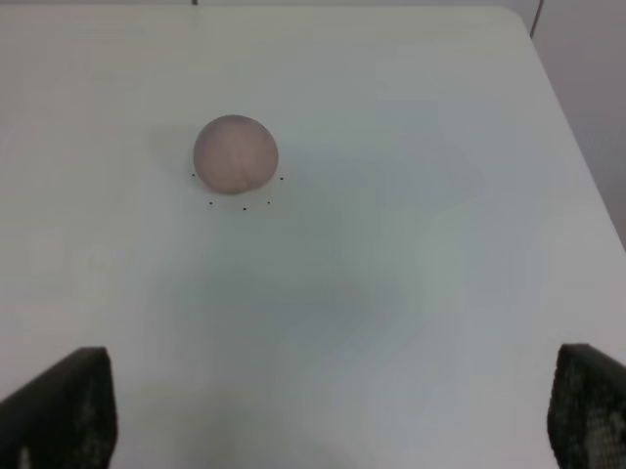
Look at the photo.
What distance is pixel <338, 246> from the camera at?
About 0.435 metres.

Measure pixel <230, 200> to pixel <77, 174>, straight line.
About 0.128 metres.

Does the camera see pixel <61, 37> from a shorter distance than pixel <535, 222>? Write 1 for yes and 0 for no.
0

how far between pixel <567, 286> and pixel <61, 37>
About 0.540 metres.

Work out how far pixel <338, 246> is from pixel <535, 222>.
About 0.152 metres.

Compared with pixel <567, 286>, is pixel <77, 174> closer to the camera? Write 1 for yes and 0 for no.
0

Tell me the distance from the viewpoint to pixel <230, 200>.
About 0.466 metres.

